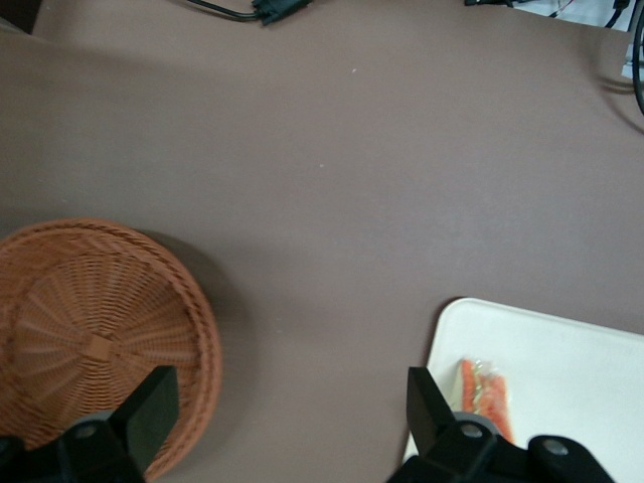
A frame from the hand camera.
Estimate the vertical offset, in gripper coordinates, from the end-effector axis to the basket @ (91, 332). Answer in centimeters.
down 9.0 cm

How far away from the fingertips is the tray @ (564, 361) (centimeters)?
about 41.6 cm

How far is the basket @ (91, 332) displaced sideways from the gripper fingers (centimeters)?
left 25.2 cm

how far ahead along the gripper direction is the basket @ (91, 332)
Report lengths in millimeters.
about 267 mm

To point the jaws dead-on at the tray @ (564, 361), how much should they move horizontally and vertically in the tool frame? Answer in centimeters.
right 29.2 cm, down 12.8 cm

